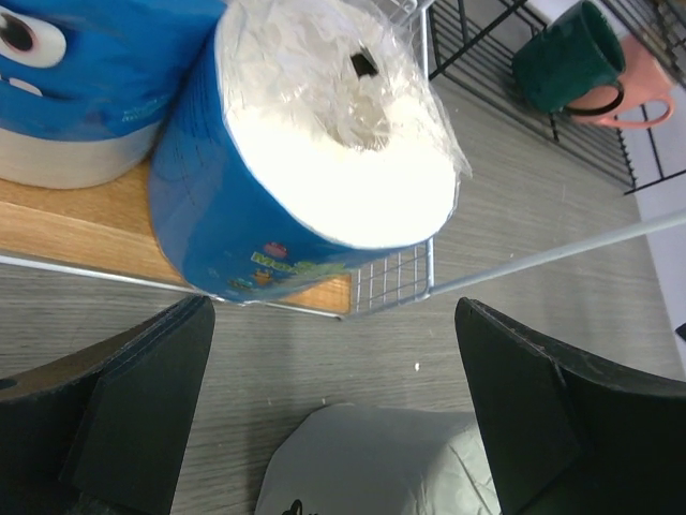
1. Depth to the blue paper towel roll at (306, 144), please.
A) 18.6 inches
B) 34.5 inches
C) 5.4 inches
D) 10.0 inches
C) 5.4 inches
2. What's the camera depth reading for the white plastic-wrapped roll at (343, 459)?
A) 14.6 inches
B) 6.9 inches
B) 6.9 inches
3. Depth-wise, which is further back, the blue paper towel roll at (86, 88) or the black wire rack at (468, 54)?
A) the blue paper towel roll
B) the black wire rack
B) the black wire rack
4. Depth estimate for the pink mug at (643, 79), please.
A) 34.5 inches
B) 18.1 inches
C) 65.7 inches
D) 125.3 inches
B) 18.1 inches
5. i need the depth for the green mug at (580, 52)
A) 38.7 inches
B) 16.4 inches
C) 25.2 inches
B) 16.4 inches
